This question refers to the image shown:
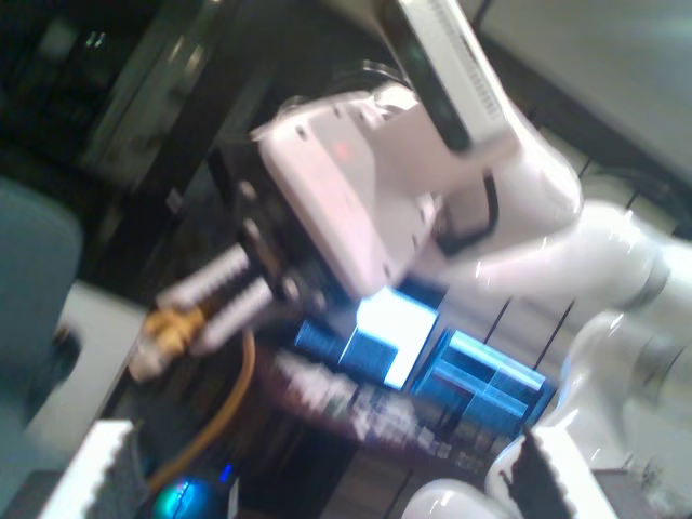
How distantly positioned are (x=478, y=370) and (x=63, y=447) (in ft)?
4.67

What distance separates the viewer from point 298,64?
228.5 cm

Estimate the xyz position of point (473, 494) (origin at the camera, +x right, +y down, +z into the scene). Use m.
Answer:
(0.123, 0.225, 0.649)

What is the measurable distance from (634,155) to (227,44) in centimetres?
138.1

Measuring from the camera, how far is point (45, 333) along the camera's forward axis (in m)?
1.62

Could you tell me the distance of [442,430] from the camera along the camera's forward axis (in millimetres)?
2165

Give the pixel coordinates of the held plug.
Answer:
(161, 330)

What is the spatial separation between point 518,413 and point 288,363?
83.2cm

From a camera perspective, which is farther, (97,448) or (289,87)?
(289,87)

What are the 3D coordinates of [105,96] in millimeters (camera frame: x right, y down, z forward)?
(-810, -561, 2227)

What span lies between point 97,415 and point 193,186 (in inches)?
33.68

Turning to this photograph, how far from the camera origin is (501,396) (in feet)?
7.21

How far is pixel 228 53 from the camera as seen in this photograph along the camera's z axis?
89.76 inches

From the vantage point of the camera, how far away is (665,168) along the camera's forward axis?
2109 mm

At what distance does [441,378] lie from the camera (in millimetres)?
2119

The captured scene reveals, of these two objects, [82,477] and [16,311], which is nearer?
[82,477]

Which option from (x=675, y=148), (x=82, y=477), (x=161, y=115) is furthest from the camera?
(x=161, y=115)

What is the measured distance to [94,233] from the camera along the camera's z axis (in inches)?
91.18
